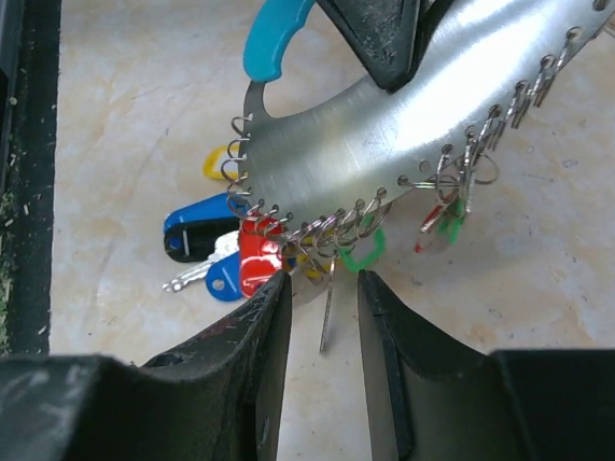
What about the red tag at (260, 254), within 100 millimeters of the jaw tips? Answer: yes
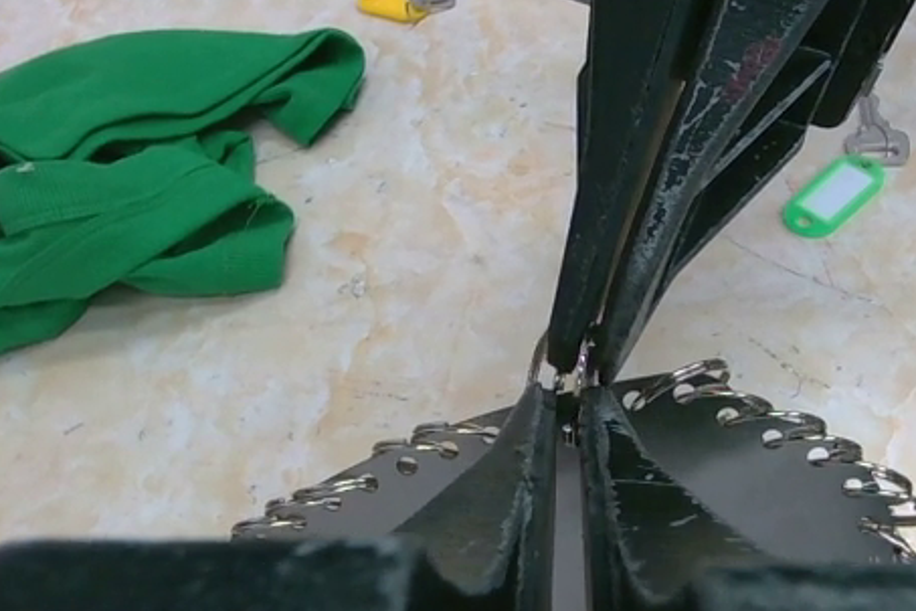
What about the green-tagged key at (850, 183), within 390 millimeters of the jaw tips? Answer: yes
